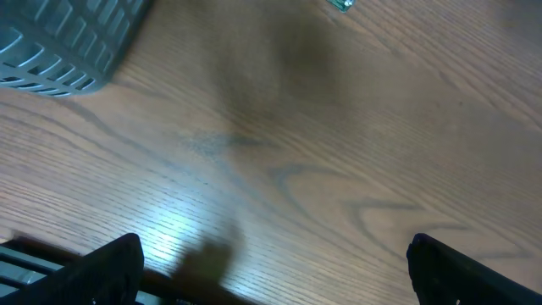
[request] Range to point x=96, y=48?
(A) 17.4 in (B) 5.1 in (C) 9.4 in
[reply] C
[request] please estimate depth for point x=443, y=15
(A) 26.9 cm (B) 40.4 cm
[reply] B
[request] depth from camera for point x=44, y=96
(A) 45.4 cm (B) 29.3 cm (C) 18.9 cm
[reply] B
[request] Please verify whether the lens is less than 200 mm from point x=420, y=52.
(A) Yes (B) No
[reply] B
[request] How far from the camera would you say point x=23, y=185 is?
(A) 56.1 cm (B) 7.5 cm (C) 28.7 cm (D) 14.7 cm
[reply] C
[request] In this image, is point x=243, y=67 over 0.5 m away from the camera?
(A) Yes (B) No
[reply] B
